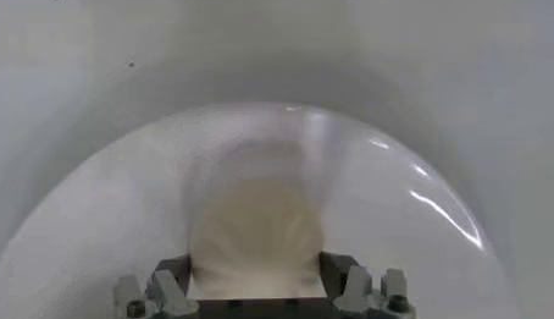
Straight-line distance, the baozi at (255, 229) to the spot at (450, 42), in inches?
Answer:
About 8 in.
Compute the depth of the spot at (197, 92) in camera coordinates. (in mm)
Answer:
I'd estimate 253 mm.
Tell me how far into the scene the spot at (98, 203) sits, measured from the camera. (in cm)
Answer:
About 22 cm from the camera.
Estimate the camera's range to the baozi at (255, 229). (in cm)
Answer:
It's roughly 23 cm from the lens.
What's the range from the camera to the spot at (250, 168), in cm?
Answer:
Its depth is about 24 cm.
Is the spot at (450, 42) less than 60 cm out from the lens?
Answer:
Yep.
